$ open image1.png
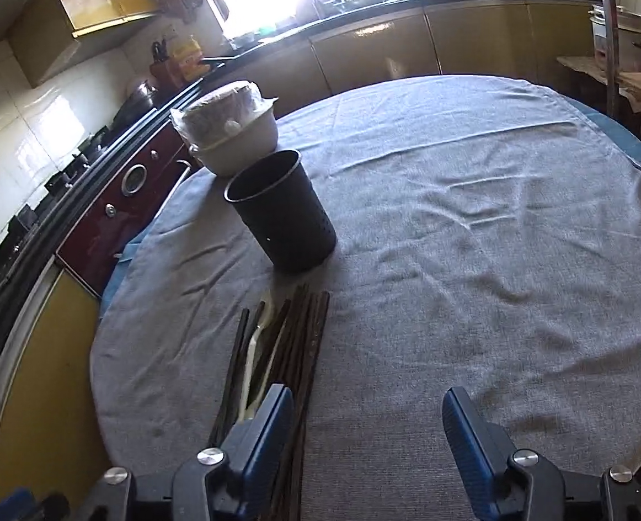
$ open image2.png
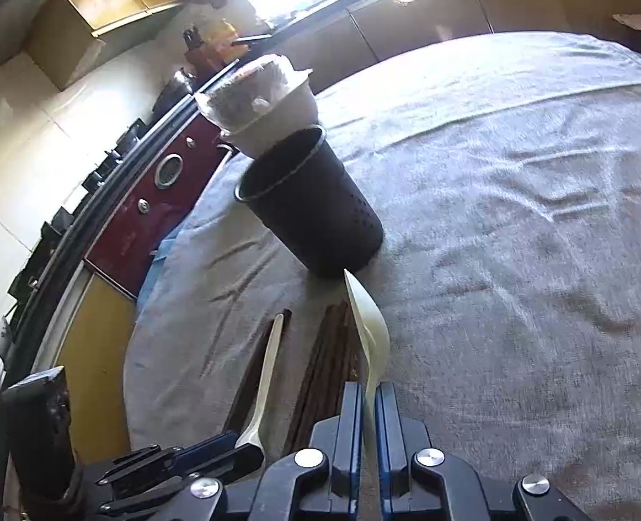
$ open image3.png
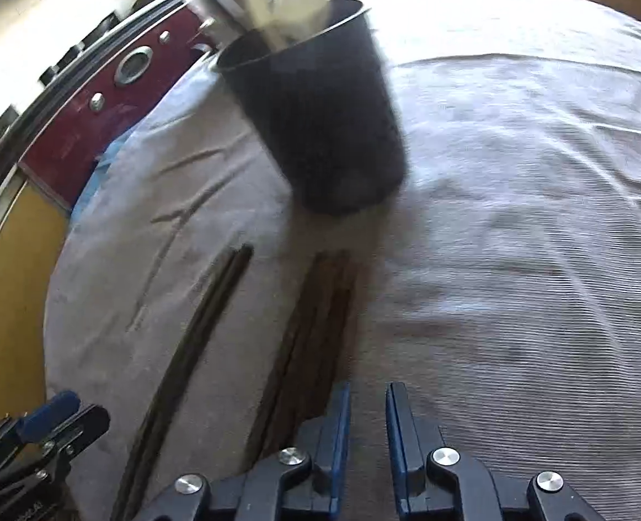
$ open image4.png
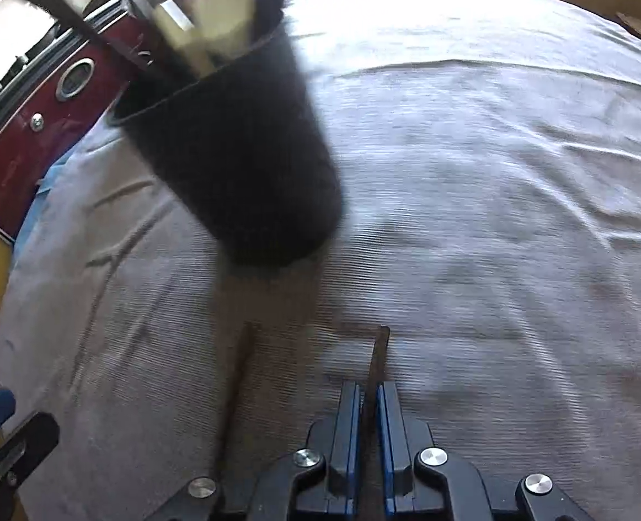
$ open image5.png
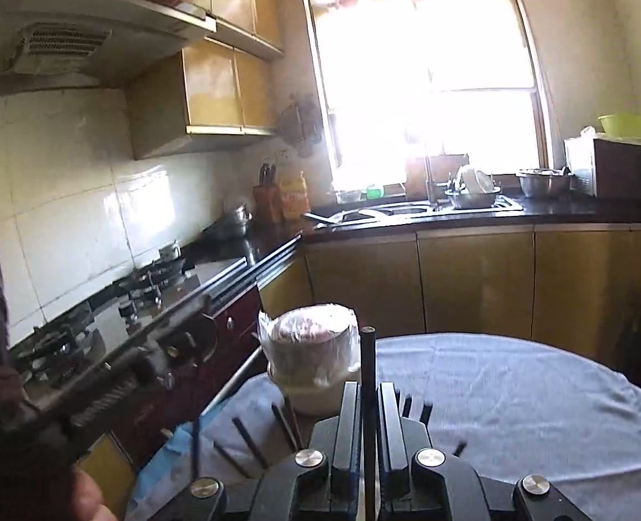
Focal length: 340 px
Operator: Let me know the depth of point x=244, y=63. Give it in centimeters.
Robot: 141.8
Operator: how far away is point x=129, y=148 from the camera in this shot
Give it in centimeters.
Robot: 117.9
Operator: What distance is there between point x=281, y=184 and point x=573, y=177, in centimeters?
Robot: 146.8
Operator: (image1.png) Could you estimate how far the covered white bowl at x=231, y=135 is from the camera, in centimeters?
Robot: 54.5
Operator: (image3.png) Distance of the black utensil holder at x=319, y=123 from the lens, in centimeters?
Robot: 14.3
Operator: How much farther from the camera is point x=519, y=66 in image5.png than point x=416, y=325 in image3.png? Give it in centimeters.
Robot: 119.8
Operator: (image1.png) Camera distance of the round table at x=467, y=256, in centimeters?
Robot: 27.7
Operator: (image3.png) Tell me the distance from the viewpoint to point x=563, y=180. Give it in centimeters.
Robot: 15.1
